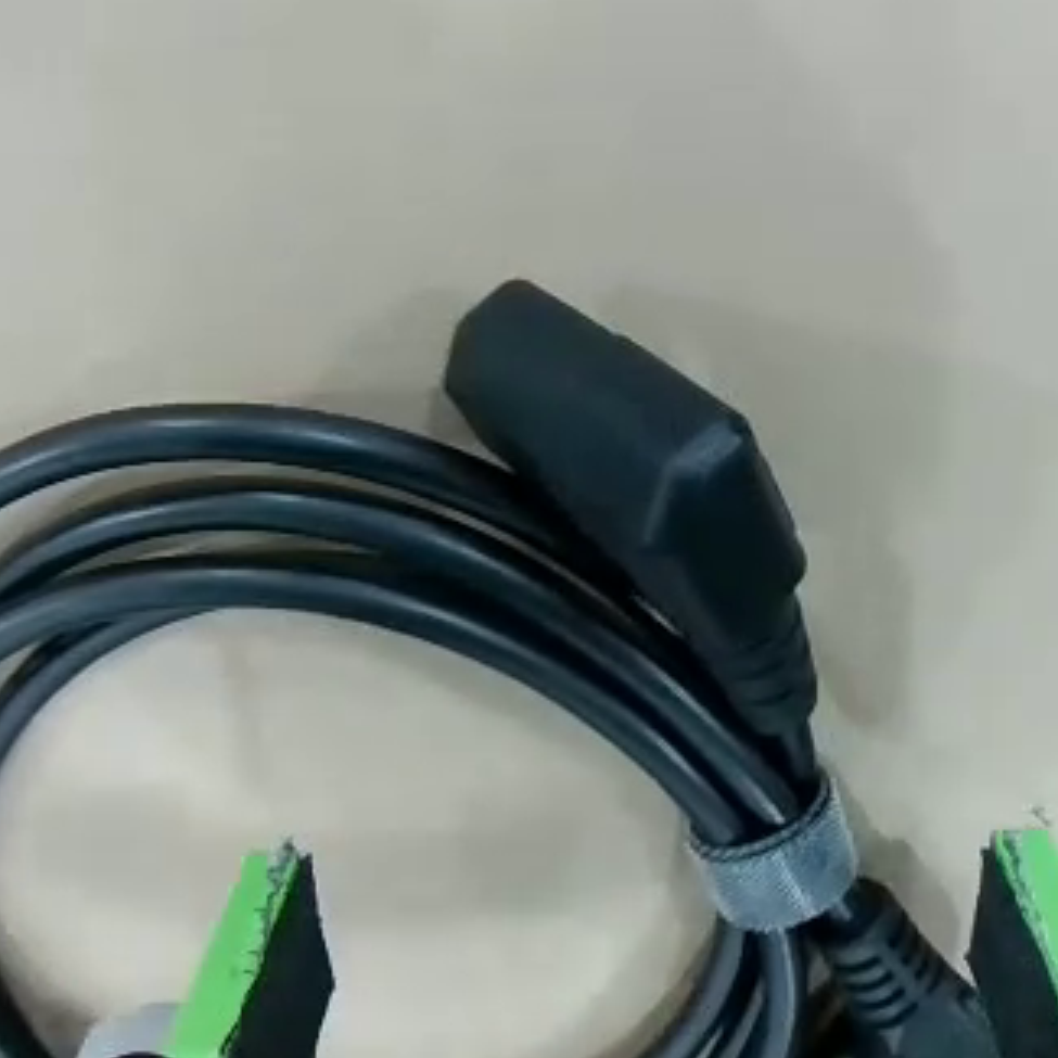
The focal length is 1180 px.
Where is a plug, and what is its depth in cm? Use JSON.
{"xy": [639, 454], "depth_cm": 10.9}
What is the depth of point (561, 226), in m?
0.14
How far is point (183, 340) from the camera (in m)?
0.14
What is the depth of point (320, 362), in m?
0.14
